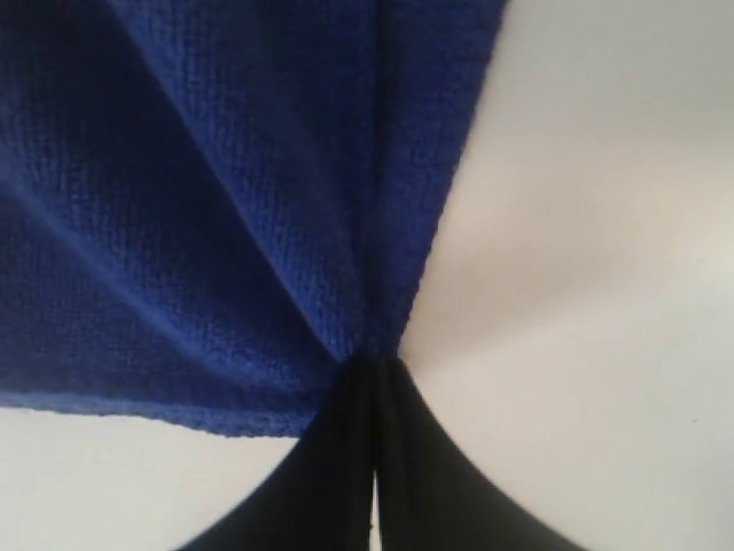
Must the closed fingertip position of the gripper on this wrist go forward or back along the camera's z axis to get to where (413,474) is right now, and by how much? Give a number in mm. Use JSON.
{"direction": "back", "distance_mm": 45}

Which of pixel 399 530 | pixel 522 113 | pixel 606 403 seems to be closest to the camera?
pixel 399 530

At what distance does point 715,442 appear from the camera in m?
0.142

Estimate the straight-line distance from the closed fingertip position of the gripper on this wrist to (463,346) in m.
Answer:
0.023

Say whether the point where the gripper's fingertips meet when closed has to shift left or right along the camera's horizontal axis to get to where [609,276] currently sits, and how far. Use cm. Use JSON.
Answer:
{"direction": "right", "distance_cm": 4.8}

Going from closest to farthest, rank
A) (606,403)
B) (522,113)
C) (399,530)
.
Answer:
(399,530) → (522,113) → (606,403)

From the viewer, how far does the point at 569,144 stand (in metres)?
0.104

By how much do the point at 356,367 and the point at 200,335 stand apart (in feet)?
0.116

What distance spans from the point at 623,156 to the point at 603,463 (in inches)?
3.19

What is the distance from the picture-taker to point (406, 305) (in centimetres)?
12.1

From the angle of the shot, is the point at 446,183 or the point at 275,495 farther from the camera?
the point at 446,183

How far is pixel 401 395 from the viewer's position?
9.7 cm

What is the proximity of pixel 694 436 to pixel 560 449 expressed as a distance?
0.109ft

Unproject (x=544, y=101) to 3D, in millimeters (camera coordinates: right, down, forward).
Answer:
(32, -26, 101)

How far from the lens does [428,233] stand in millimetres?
114

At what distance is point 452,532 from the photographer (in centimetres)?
6.2

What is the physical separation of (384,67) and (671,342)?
86 millimetres

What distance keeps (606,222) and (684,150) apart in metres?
0.018

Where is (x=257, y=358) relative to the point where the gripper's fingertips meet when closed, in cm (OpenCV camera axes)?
(-2.5, -0.8, 0.3)

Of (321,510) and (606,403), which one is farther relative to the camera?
(606,403)

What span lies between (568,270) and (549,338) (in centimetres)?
1.7

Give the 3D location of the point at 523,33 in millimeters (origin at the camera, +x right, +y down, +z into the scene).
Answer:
(27, -37, 97)

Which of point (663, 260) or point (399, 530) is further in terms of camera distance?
point (663, 260)

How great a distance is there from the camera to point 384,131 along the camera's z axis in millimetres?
109

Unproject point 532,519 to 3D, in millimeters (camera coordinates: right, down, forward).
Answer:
(19, 31, 66)

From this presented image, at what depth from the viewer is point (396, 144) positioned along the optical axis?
109 millimetres

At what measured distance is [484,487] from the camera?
73mm
